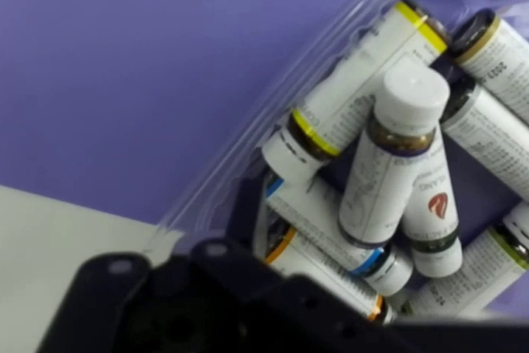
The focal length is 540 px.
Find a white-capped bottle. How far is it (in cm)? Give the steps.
Pixel: (307, 142)
Endpoints: (273, 170), (430, 17)
Span in pixels = sqrt((430 - 273)^2 + (170 - 17)^2) = 219 px
Physical span: about 7.7 cm
Depth = focal length * physical span / span in pixels = 540 * 7.7 / 219 = 19.0 cm
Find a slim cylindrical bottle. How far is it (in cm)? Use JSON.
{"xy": [491, 50], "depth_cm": 20.5}
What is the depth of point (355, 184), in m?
0.20
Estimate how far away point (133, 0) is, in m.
0.23
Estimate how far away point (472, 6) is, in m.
0.22
